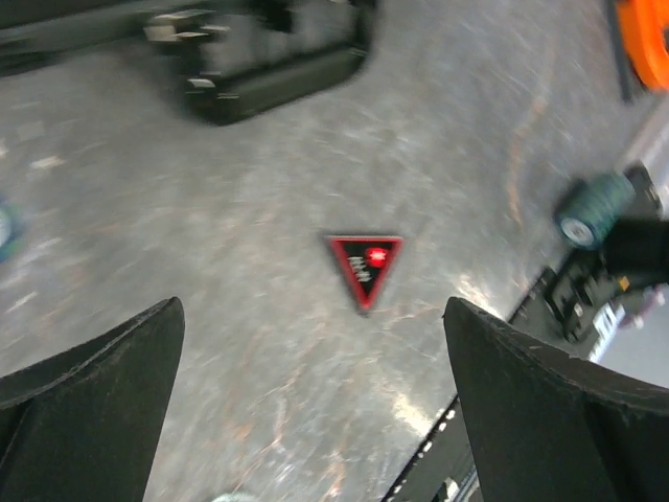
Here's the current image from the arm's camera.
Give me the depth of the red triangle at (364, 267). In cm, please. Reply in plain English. The depth at the red triangle at (364, 267) is 32.7 cm.
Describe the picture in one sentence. Two dark gripper fingers reach over a mottled grey surface with a small black triangle edged in red between them, and dark equipment, a teal cylinder and something orange lie around the edges.
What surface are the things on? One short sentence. They are on a grey, mottled surface with a slight shine.
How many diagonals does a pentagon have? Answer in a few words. Five diagonals
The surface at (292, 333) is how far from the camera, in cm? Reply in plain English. The depth of the surface at (292, 333) is 30.9 cm.
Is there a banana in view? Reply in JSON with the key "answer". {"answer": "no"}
